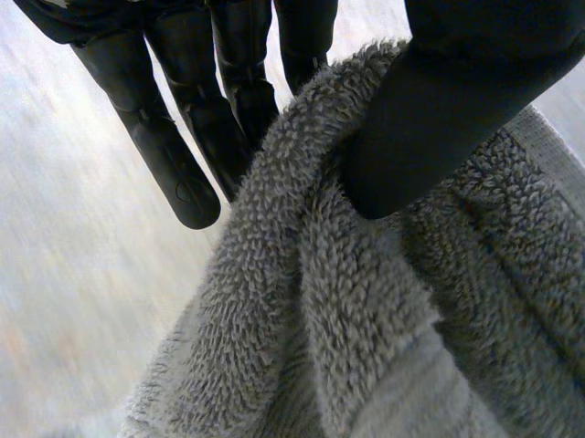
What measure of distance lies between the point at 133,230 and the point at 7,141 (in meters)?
0.240

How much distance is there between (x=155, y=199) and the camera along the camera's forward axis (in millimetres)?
595

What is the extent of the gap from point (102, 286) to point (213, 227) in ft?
0.615

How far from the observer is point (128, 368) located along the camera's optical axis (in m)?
0.498

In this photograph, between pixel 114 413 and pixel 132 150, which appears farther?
pixel 132 150

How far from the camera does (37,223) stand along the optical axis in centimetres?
52.9

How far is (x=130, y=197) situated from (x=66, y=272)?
0.146 meters

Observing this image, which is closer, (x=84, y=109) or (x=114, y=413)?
(x=114, y=413)

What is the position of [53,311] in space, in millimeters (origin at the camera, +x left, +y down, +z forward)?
(334, 125, 495)

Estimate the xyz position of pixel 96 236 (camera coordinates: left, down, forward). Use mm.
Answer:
(302, 23, 547)

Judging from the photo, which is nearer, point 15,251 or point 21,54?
point 15,251

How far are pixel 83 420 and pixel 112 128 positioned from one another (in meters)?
0.452

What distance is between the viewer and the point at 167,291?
1.800ft

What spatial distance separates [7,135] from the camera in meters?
0.561

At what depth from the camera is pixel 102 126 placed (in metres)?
0.615

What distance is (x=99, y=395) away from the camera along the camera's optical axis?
476 millimetres

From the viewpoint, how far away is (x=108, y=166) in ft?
1.942

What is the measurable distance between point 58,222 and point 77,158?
0.372 feet

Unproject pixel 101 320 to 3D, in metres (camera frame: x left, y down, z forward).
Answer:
(0.274, 0.141, 0.508)

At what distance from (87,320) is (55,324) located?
1.54 inches

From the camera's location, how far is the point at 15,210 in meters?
0.527
